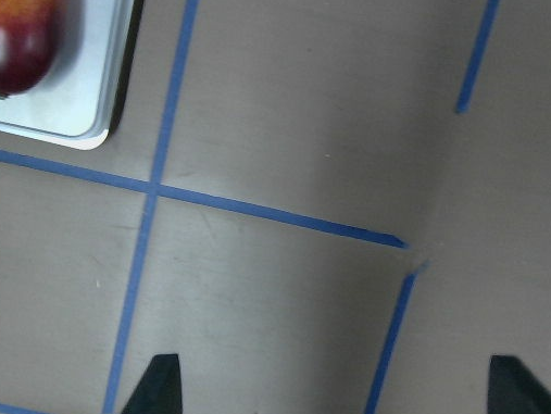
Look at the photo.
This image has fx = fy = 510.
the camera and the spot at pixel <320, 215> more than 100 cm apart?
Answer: no
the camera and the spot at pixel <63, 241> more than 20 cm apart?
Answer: yes
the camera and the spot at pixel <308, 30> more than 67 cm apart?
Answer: no
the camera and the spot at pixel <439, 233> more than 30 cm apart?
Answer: yes
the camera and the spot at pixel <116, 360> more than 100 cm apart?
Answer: no
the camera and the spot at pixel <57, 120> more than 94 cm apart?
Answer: no
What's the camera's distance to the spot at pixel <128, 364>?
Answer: roughly 47.5 cm
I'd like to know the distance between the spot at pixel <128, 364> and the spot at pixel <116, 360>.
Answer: roughly 1.2 cm
